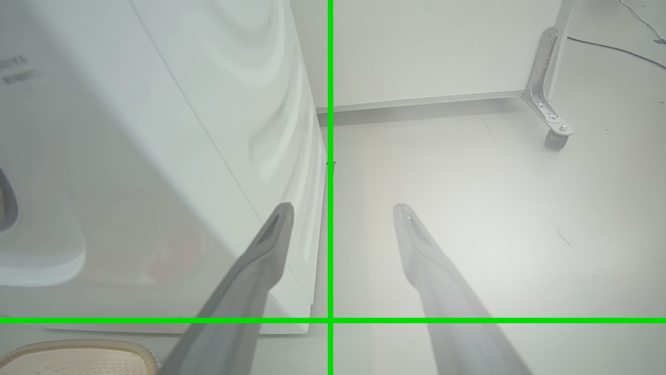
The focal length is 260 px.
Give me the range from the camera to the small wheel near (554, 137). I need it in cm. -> 57 cm.
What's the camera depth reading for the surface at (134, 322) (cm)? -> 35 cm.
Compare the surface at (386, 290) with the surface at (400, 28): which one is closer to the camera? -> The surface at (386, 290).
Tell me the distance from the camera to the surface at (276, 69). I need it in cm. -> 32 cm.
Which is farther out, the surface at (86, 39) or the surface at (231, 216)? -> The surface at (231, 216).
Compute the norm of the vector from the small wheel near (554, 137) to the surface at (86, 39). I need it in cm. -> 77 cm.
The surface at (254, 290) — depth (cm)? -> 7 cm.
